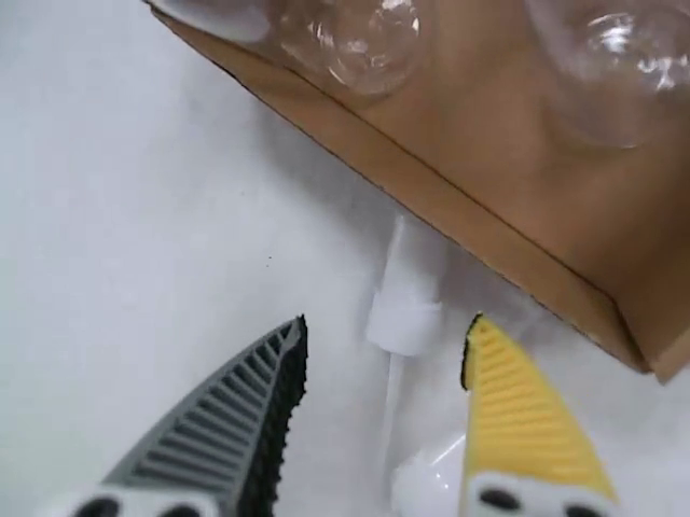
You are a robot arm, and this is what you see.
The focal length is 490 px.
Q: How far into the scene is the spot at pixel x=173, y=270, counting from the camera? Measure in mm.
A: roughly 205 mm
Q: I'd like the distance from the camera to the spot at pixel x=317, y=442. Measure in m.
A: roughly 0.19 m
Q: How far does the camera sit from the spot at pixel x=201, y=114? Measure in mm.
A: roughly 191 mm
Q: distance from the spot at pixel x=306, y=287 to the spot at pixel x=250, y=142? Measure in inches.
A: roughly 2 in
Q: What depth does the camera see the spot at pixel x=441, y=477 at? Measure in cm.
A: roughly 17 cm
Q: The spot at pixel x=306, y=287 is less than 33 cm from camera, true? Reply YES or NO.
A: YES
